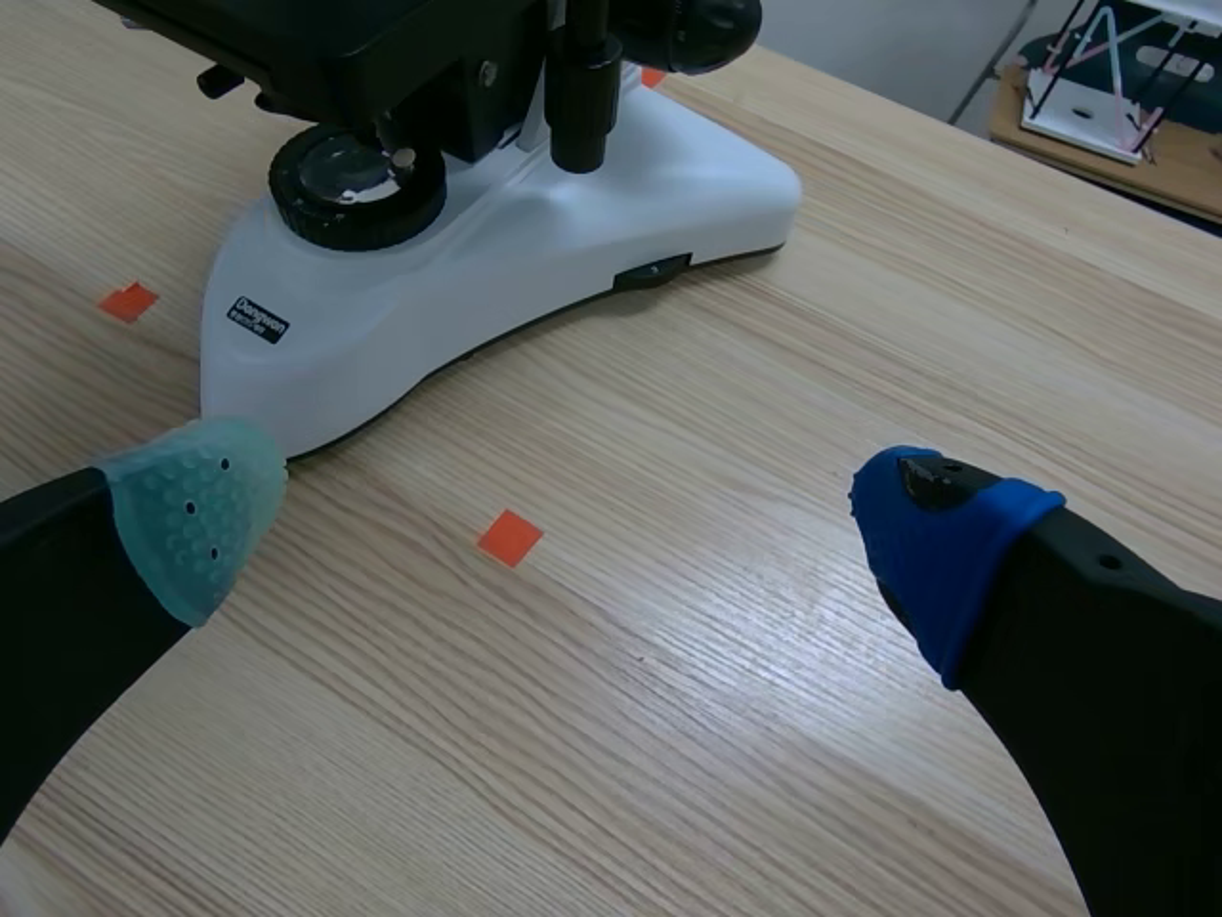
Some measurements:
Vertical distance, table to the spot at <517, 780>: 0.000 m.
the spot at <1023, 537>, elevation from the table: 0.213 m.
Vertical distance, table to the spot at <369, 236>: 0.082 m.
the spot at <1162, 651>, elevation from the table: 0.225 m.
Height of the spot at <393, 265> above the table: 0.071 m.
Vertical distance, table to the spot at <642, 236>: 0.042 m.
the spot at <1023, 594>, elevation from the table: 0.210 m.
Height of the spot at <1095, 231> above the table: 0.000 m.
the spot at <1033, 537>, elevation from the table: 0.214 m.
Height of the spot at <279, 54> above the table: 0.180 m.
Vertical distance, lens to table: 0.284 m.
